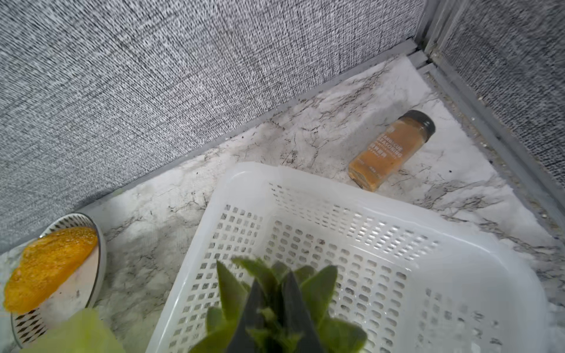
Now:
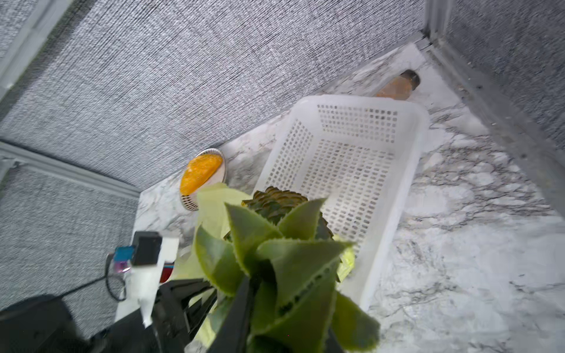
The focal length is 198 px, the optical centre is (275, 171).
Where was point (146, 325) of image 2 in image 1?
out of view
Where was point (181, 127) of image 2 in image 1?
[4, 178]
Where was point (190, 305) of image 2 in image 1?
out of view
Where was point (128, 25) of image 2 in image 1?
out of view
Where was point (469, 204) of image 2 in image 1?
out of view
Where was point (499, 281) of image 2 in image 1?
out of view
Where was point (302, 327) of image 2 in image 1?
moved
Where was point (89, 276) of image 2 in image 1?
out of view
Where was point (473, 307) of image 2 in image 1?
out of view
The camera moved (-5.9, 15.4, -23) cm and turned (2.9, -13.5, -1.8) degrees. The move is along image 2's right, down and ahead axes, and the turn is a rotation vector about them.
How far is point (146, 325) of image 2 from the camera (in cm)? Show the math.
Same point in image 1: out of view, so can't triangulate
Depth ~ 22.3 cm
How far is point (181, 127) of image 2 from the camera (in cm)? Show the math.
Same point in image 1: (4, 178)
Lens distortion: small
With the camera's turn undone = (4, 178) rotated by (-2.9, 13.5, 1.8) degrees = (106, 179)
Parallax in x = 106 - 181 = -75 px
Pixels from centre = 106 - 275 = -169 px
Depth = (focal length * move right - pixels from centre * move ahead) / parallax = (198 * (-5.9) - (-169) * (-23)) / (-75) = (-1168.2 - 3887) / (-75) = -5055.2 / (-75) = 67.4 cm
